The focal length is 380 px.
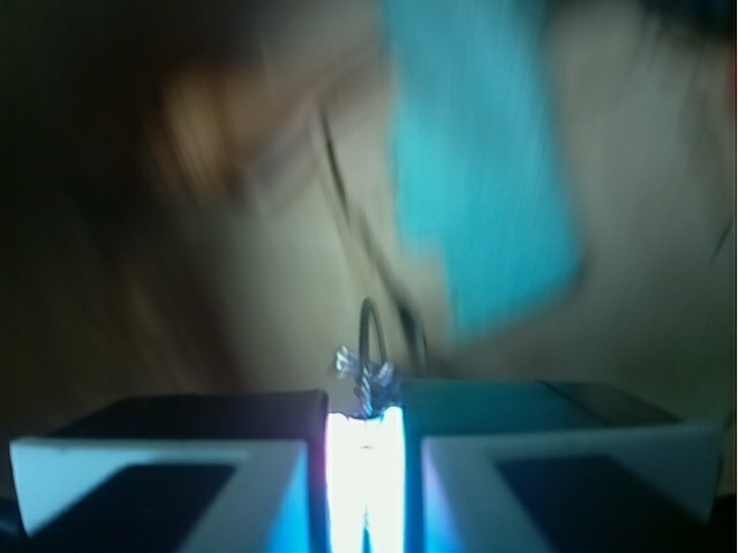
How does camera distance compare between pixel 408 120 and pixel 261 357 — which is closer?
pixel 408 120

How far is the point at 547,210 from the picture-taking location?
4.45 inches

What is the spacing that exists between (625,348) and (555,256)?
35 mm

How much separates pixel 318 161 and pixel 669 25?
11.4 cm

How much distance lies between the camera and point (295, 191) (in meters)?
0.136

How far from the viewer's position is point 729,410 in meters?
0.102

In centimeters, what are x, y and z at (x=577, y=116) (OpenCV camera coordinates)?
(6.6, -4.8, 10.7)

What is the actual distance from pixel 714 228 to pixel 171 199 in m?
0.186

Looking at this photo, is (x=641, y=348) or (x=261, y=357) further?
(x=261, y=357)

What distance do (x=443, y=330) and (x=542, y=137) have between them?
0.067 metres

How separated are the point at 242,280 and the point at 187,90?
0.075 metres

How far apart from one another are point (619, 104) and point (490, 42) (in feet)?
0.138

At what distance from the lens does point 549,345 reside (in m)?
0.118

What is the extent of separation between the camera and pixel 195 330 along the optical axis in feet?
0.511

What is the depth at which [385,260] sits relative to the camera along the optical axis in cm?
12.9

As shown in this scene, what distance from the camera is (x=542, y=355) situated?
0.389 ft

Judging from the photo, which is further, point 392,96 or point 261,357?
point 261,357

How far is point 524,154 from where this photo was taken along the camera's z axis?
11.3 centimetres

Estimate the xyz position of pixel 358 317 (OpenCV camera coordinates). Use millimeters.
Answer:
(2, 13, 135)

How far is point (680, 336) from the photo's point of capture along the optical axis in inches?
4.15

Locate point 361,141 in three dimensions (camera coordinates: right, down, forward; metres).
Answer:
(0.003, -0.047, 0.126)
